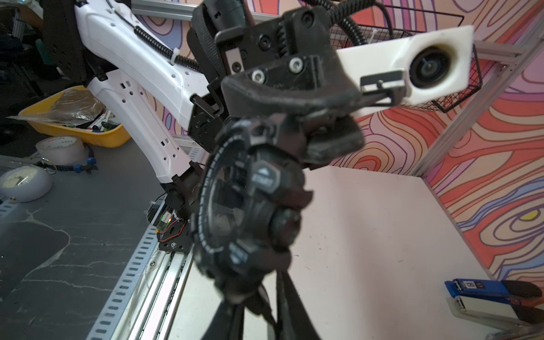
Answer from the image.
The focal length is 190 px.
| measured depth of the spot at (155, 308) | 36.2 centimetres |
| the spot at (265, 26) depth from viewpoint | 13.1 centimetres |
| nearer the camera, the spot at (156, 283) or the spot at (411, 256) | the spot at (156, 283) |
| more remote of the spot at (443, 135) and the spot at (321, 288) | the spot at (443, 135) |
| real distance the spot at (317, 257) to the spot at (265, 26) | 45.7 centimetres |
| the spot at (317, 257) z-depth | 45.9 centimetres |
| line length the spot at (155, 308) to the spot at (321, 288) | 33.6 centimetres |
